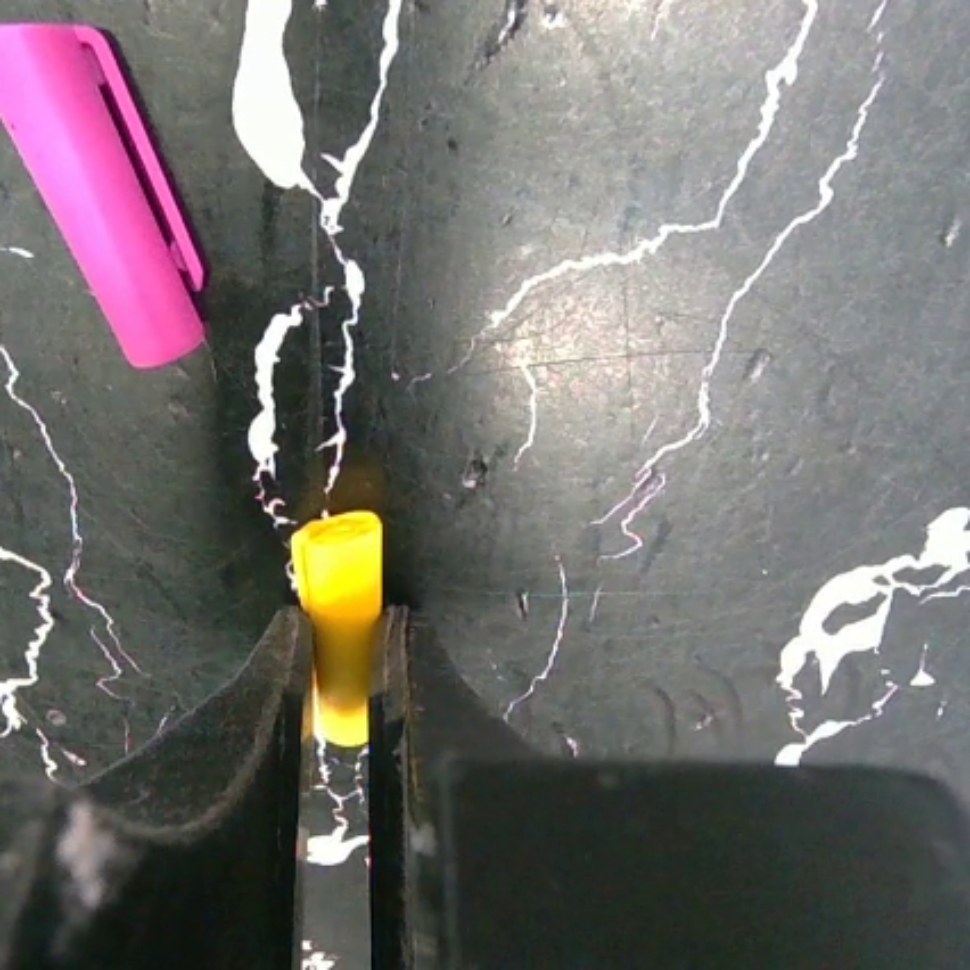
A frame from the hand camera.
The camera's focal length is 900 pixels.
Which way the pink cap located at column 94, row 185 moves to reach the yellow cap located at column 338, row 618, left or right in the image: right.
In image terms, the vertical direction the pink cap located at column 94, row 185 must move to reach the yellow cap located at column 338, row 618 is down.
